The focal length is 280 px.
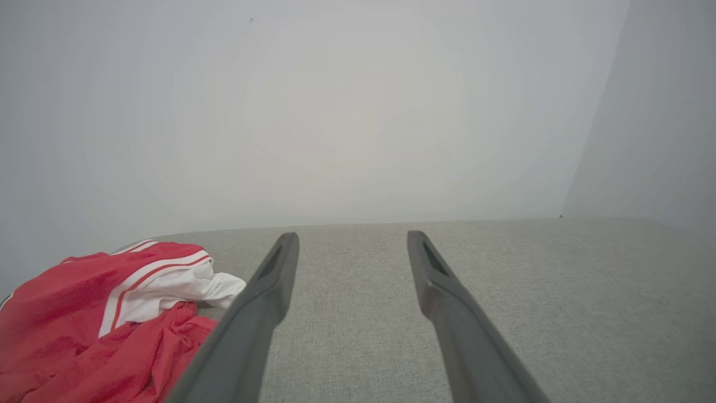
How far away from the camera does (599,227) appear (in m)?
0.394

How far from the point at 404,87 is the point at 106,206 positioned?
65.8cm

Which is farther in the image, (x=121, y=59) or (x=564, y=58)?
(x=564, y=58)

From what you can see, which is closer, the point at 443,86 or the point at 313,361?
the point at 313,361

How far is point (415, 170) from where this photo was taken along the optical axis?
61.9 cm

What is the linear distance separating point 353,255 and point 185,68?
0.432 metres

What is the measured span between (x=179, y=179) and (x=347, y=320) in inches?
18.70

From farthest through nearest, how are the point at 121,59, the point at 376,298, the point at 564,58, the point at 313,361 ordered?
1. the point at 564,58
2. the point at 121,59
3. the point at 376,298
4. the point at 313,361

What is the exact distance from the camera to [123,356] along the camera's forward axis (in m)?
0.203

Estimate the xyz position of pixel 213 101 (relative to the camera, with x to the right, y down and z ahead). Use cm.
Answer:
(-26.2, -16.8, 49.7)

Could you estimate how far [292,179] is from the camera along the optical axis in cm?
58.4

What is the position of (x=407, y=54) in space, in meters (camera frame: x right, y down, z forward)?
(0.095, -0.264, 0.516)

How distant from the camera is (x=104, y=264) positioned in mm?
226

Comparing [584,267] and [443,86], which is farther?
[443,86]

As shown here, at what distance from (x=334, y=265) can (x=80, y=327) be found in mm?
242

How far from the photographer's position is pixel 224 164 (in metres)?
0.549

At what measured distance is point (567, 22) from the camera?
1.746 ft

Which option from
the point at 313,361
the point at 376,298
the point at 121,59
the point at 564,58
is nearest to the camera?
the point at 313,361

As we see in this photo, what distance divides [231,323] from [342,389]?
0.623 feet

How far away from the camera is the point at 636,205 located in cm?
49.2

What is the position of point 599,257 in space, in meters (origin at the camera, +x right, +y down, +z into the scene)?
(0.300, 0.080, 0.328)

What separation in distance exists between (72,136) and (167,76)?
0.222 metres

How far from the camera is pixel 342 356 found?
9.15 inches
